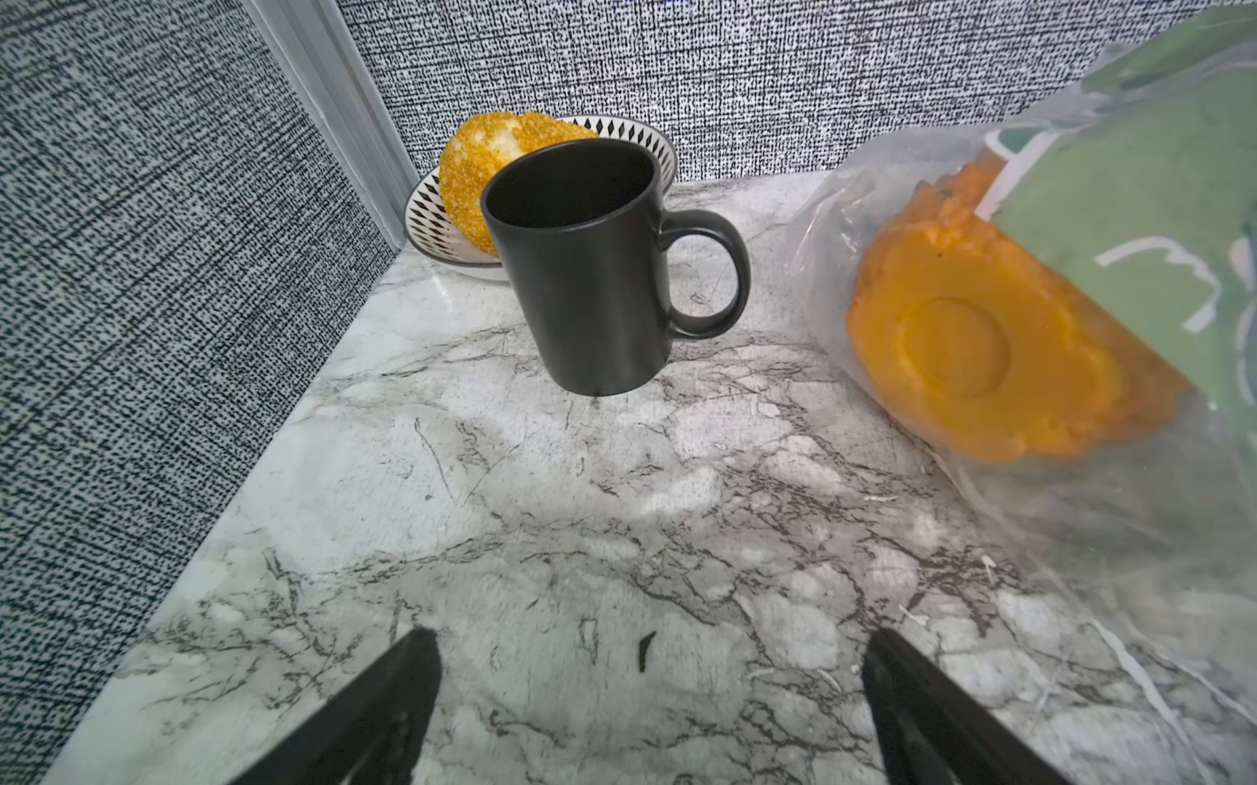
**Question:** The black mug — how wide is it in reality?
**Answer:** 9.7 cm

